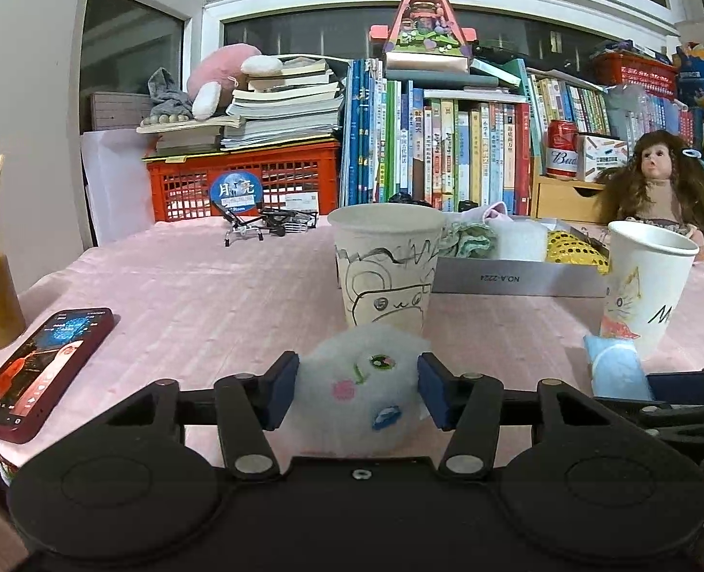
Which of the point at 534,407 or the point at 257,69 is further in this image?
the point at 257,69

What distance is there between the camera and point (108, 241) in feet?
1.677

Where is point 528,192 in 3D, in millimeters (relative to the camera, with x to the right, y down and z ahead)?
(332, -175, 605)

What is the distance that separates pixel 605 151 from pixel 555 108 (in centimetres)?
13.6

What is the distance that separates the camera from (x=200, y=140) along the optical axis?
583 mm

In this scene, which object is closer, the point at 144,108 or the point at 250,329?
the point at 250,329

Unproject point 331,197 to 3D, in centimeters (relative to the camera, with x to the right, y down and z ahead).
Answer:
(-3.5, -15.3, 60.7)

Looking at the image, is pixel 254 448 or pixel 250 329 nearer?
pixel 254 448

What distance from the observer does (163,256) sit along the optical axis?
17.63 inches

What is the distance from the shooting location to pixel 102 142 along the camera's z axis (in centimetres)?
47.1

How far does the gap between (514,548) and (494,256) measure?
0.352 meters

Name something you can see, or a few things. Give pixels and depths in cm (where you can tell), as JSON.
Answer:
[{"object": "fluffy white toy", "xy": [359, 393], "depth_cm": 12.6}, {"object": "drawn-on cup", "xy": [385, 263], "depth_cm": 20.5}, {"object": "long grey tray", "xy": [513, 280], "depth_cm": 30.1}, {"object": "big pink tablecloth", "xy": [195, 282], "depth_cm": 35.8}, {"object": "red phone", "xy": [41, 369]}, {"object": "white cup", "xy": [651, 282], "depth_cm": 17.4}]

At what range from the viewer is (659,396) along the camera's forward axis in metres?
0.143

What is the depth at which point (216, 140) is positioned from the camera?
1.935 feet

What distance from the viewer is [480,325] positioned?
265 millimetres

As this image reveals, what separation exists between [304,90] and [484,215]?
0.365 m

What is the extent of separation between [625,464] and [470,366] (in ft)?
0.565

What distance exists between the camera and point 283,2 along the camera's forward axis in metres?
0.657
